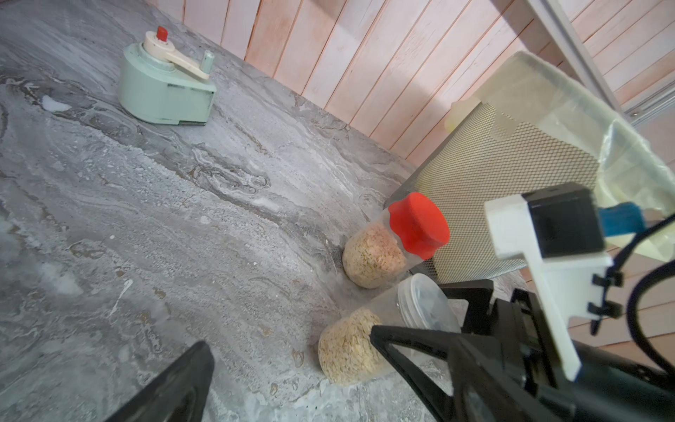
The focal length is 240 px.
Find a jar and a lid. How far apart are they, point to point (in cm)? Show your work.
Jar: pixel (402, 238), depth: about 26.0 cm
Lid: pixel (418, 223), depth: about 24.3 cm
Difference across the image: about 2.0 cm
Depth difference = 26.0 - 24.3 = 1.7 cm
Total distance = sqrt(difference across the image^2 + depth difference^2) = sqrt(2.0^2 + 1.7^2) = 2.6 cm
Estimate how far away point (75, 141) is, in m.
0.226
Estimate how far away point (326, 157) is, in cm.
43.9
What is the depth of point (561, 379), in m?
0.119
